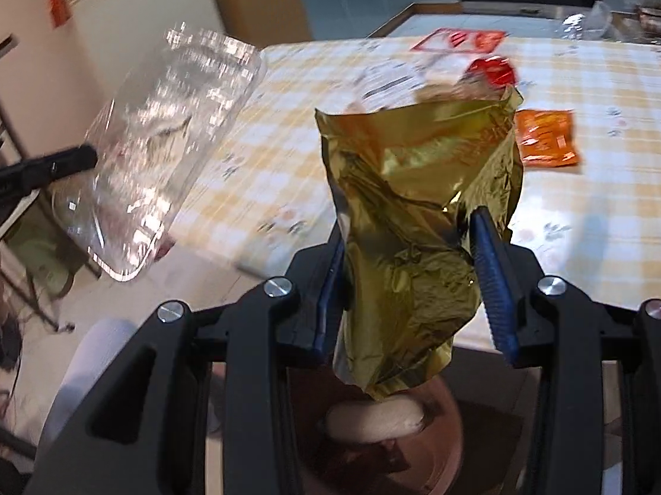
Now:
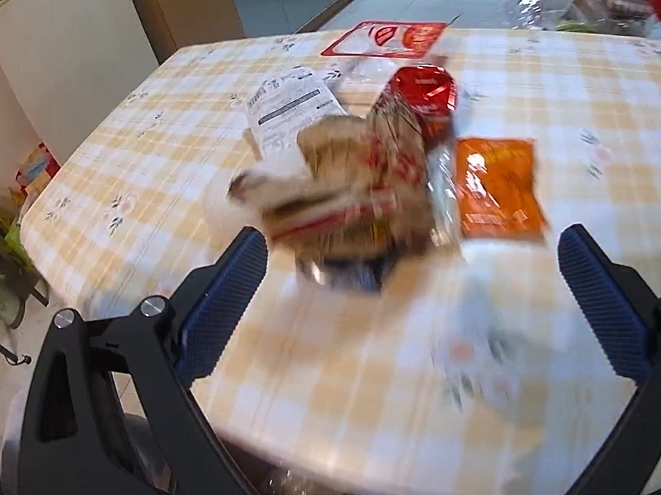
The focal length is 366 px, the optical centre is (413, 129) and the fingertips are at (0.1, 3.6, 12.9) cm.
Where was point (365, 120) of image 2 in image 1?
[458, 86]
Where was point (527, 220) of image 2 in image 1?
[568, 159]
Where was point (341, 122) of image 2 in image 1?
[441, 87]
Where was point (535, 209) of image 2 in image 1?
[572, 153]
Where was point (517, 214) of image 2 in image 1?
[561, 155]
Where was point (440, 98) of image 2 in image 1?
[507, 80]
